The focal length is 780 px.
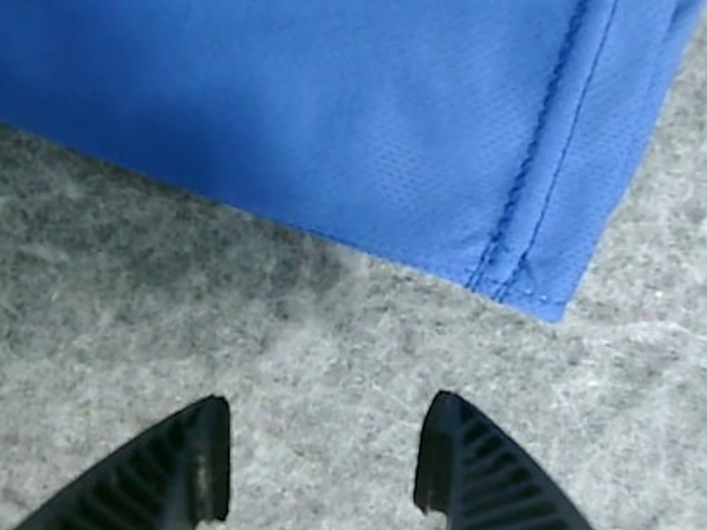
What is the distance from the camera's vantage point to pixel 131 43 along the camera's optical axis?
0.14m

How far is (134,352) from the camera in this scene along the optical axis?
15.3 centimetres

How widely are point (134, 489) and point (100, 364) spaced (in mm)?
55

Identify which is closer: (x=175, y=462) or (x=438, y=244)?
(x=175, y=462)

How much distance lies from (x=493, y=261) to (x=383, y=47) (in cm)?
4.5

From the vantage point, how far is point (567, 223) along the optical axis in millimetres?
149

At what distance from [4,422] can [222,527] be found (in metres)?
0.05

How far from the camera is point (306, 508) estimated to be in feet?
0.52

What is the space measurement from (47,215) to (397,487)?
0.09m

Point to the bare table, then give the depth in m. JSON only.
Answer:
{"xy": [4, 263], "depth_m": 0.150}

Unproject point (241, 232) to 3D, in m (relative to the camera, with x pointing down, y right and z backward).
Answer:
(-0.007, -0.022, -0.154)

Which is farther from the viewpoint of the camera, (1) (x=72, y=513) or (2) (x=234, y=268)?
(2) (x=234, y=268)

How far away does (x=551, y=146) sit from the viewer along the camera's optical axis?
14.8 cm

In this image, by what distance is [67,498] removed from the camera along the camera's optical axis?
9.7 cm

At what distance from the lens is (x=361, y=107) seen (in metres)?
0.15

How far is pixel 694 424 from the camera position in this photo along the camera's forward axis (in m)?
0.17

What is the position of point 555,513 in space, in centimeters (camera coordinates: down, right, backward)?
(3.1, 2.5, -9.9)

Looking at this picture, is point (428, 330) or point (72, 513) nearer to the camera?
point (72, 513)
